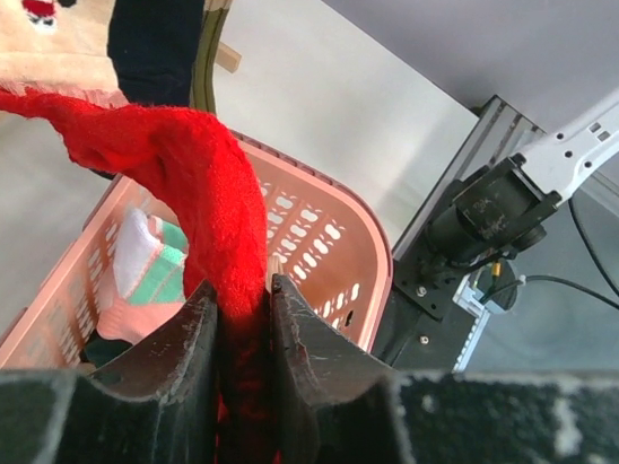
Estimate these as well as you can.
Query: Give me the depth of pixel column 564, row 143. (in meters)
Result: 0.463
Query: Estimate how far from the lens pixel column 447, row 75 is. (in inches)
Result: 31.8
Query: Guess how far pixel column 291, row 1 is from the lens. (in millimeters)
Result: 732
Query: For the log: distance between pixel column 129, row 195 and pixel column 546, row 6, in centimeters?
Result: 62.9
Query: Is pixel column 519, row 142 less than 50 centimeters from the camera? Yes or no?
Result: No
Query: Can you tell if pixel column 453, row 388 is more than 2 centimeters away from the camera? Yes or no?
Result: Yes
